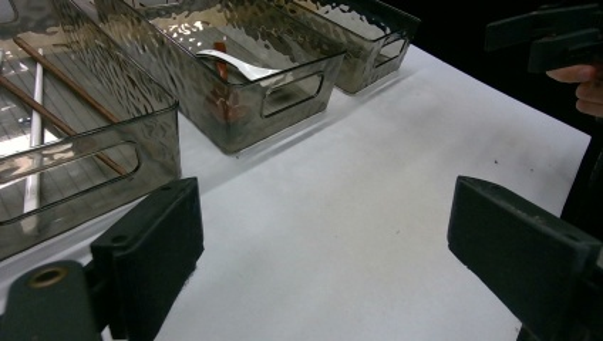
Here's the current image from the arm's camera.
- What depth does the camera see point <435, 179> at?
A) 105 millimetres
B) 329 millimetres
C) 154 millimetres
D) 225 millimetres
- B)
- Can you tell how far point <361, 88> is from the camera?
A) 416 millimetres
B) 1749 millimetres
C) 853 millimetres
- A)
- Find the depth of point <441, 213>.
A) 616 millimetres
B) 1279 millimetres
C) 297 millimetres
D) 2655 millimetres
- C)
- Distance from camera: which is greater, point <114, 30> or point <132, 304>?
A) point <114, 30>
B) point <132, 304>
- A)
